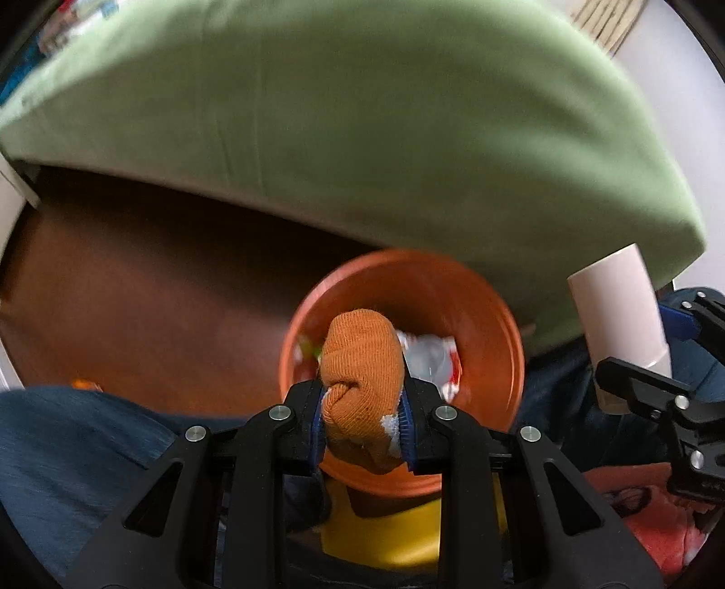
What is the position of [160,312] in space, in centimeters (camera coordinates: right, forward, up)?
(-39.4, 43.6, -3.3)

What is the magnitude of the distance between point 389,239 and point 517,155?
0.428 ft

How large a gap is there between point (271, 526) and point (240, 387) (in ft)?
1.489

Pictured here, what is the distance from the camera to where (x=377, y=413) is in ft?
0.273

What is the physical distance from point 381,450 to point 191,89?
24.1 cm

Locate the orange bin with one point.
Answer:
(494, 317)

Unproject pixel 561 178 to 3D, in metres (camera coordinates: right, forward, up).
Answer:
(0.114, 0.121, 0.068)

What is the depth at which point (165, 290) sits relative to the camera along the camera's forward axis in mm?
447

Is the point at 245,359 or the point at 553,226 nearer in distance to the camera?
the point at 553,226

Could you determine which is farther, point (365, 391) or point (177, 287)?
point (177, 287)

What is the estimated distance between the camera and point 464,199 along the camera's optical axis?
0.543 feet

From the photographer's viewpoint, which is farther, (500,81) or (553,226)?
(553,226)

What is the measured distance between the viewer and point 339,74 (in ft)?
0.375

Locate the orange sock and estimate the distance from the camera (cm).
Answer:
(362, 358), 9.6 cm

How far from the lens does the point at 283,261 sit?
1.604 feet

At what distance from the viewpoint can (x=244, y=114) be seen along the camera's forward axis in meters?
0.148

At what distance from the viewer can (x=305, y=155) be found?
6.82 inches

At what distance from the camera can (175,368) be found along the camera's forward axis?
41.9cm

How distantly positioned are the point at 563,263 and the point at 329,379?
18.9 cm
